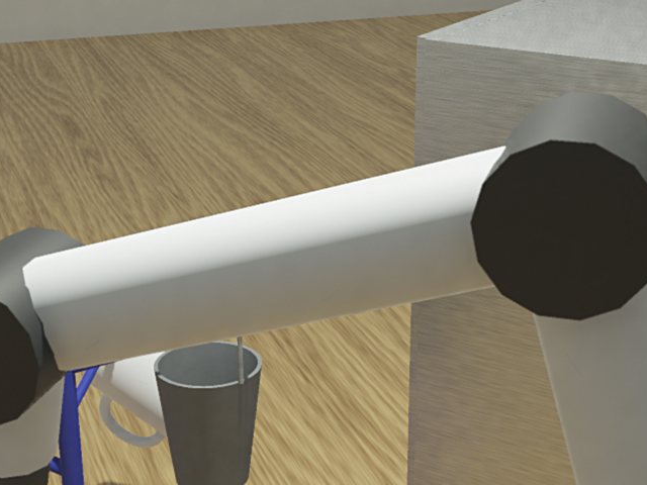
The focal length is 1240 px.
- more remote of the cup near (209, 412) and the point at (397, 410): point at (397, 410)
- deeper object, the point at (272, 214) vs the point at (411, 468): point at (411, 468)
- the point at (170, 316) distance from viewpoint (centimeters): 54.2
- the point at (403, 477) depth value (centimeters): 131.9
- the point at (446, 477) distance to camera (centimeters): 103.4
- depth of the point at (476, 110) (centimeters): 91.8
